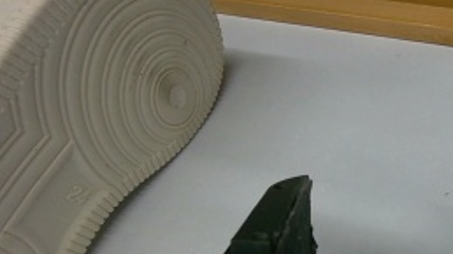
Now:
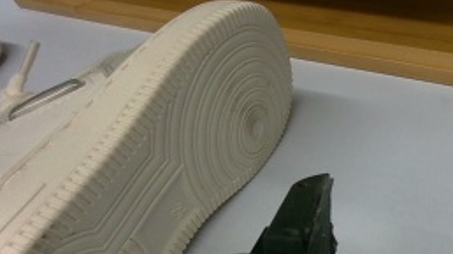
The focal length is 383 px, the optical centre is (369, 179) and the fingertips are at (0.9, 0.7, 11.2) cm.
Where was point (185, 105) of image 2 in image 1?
[61, 69]
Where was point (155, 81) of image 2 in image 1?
[7, 37]
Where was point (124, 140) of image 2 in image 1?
out of view
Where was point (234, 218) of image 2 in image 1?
[160, 197]
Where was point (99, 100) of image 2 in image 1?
out of view
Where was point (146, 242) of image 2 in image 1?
[32, 234]
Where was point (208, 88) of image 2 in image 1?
[93, 47]
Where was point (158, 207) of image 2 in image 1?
[45, 192]
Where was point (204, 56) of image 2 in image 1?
[80, 7]
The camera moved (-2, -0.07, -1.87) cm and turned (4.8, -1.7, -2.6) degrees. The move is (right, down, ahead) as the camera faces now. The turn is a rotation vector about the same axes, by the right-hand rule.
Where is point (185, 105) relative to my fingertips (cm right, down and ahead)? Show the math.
Match in image 1: (61, 69)
Lens distortion: small
Corrected for the turn = (61, 69) rotated by (-4.8, 1.7, 2.6) degrees = (90, 92)
Parallax in x = 90 − 185 = -95 px
Pixels from centre = 90 − 369 = -279 px
Depth = (focal length × move right − pixels from centre × move ahead) ÷ parallax = (383 × (-2) − (-279) × (-1.87)) ÷ (-95) = (-766 − 521.73) ÷ (-95) = -1287.73 ÷ (-95) = 13.6 cm
Right of the camera = (x − centre x) × depth ÷ focal length = (185 − 369) × 13.6 ÷ 383 = -6.5 cm
Down from the camera = (y − centre y) × depth ÷ focal length = (105 − 179) × 13.6 ÷ 383 = -2.6 cm
From the fingertips = (right, down, depth) − fingertips = (-6.5, -2.6, 13.6) − (0.9, 0.7, 11.2) = (-7.4, -3.3, 2.4) cm
Between the fingers? no
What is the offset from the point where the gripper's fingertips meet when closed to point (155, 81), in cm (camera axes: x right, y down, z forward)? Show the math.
Match in image 1: (7, 37)
Lens distortion: small
Corrected for the turn = (7, 37) rotated by (-4.8, 1.7, 2.6) degrees = (43, 61)
Parallax in x = 43 − 155 = -112 px
Pixels from centre = 43 − 369 = -326 px
Depth = (focal length × move right − pixels from centre × move ahead) ÷ parallax = (383 × (-2) − (-326) × (-1.87)) ÷ (-112) = (-766 − 609.62) ÷ (-112) = -1375.62 ÷ (-112) = 12.3 cm
Right of the camera = (x − centre x) × depth ÷ focal length = (155 − 369) × 12.3 ÷ 383 = -6.9 cm
Down from the camera = (y − centre y) × depth ÷ focal length = (81 − 179) × 12.3 ÷ 383 = -3.1 cm
From the fingertips = (right, down, depth) − fingertips = (-6.9, -3.1, 12.3) − (0.9, 0.7, 11.2) = (-7.8, -3.8, 1.1) cm
Between the fingers? no
